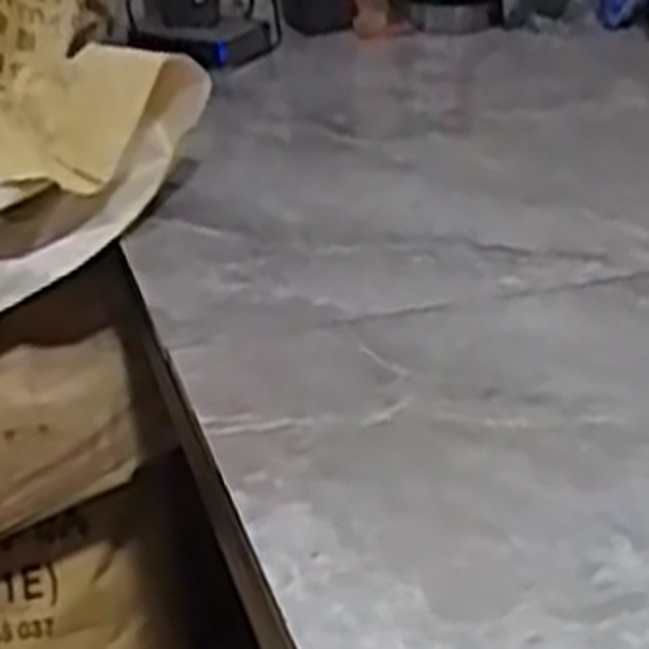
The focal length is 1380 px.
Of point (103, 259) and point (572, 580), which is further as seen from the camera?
point (103, 259)

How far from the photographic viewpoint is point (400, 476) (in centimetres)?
72.9

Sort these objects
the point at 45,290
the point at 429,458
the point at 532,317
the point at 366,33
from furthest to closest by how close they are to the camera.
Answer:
the point at 366,33 > the point at 45,290 > the point at 532,317 > the point at 429,458

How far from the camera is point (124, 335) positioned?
1139 millimetres

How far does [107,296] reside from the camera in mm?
1080

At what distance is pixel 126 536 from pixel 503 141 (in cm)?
49.8

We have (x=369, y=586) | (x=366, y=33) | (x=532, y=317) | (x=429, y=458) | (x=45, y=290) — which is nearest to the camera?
(x=369, y=586)

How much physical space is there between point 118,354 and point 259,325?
0.235 meters

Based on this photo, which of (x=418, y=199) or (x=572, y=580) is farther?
(x=418, y=199)

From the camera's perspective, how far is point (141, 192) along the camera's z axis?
1.099 meters

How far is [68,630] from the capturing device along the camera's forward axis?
1197mm

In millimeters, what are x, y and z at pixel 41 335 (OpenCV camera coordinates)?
(-223, 8, 1087)

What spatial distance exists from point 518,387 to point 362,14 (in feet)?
2.592

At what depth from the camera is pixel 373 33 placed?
148.2 centimetres

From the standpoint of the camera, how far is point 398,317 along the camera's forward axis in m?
0.904

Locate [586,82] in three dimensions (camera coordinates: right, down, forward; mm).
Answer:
(269, -248, 1462)

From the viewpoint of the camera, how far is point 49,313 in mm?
1062

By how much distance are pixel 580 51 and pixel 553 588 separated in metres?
0.940

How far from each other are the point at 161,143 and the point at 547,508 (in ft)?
1.704

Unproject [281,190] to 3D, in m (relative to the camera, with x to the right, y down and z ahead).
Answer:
(-0.037, -0.112, 1.176)

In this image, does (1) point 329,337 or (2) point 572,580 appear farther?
(1) point 329,337

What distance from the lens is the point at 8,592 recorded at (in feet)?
3.866

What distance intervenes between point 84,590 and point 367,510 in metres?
0.578
